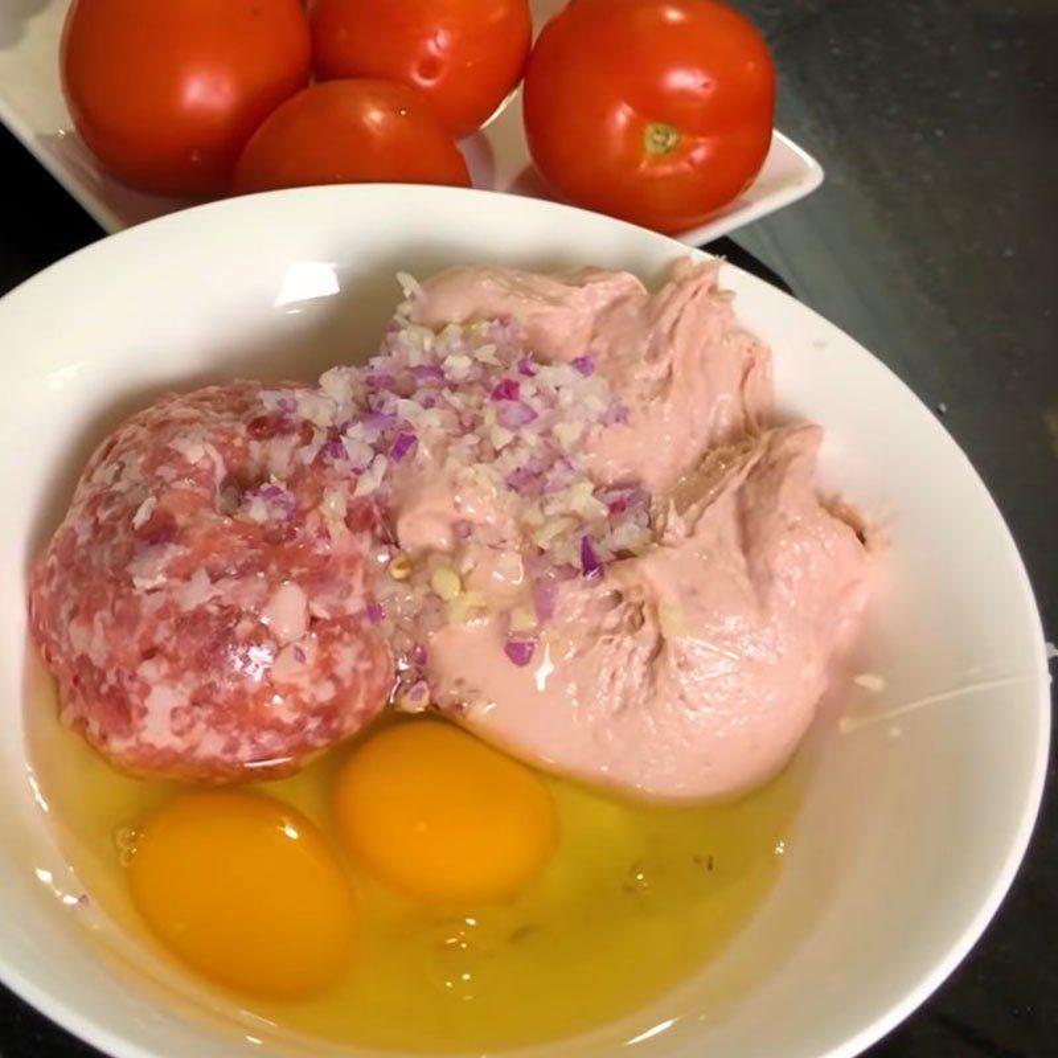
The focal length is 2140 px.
(1) Figure out whether the red tomato at [351, 139] or the raw egg at [246, 894] is nearer the camera.
Solution: the raw egg
(2) Distance, the raw egg at [246, 894] to the red tomato at [351, 139]?
Solution: 7 inches
(3) Say which is more distant from the camera: the spot at pixel [12, 694] or the spot at pixel [956, 192].
Solution: the spot at pixel [956, 192]
(4) Compute the depth of the ground meat ball in camera coordinates.
Solution: 16 inches
(5) Calculate the distance from the ground meat ball at [213, 593] to the spot at pixel [668, 849].
Solution: 4 inches
(6) The spot at pixel [668, 849]: more than 8 inches from the lens or not? (Y/N)
Solution: Y
(7) What distance is the spot at pixel [347, 148] from the camera at?
Solution: 19 inches
